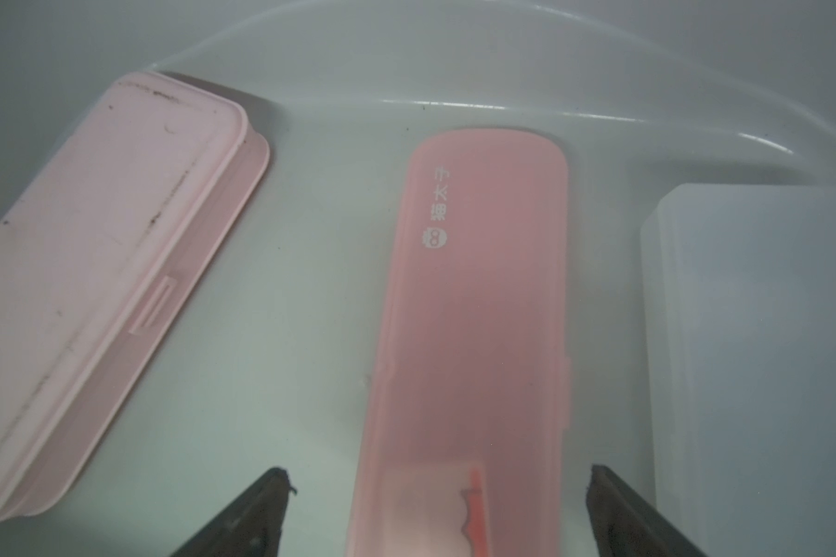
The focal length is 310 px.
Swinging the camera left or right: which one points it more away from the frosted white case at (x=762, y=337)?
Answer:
left
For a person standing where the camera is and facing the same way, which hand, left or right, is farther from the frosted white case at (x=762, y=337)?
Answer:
left
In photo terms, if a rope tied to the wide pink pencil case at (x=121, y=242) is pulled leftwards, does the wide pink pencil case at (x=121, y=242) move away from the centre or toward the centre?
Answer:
away from the centre
